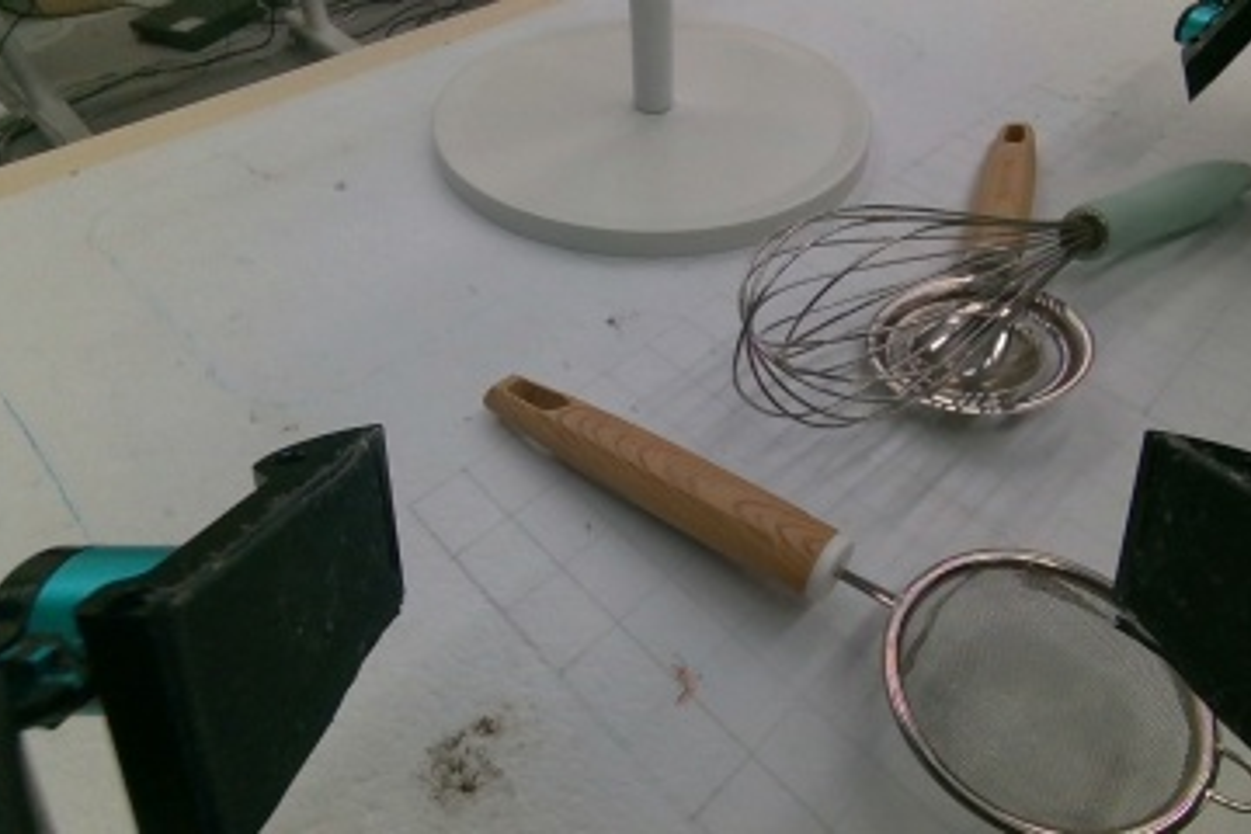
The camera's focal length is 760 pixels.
Viewed upside down, would the whisk @ (835, 363) look higher in the photo than the handle @ (721, 509)?
no
If the gripper ignored the item closer to the image's top edge, which of the whisk @ (835, 363) or the handle @ (721, 509) would it pick?
the handle
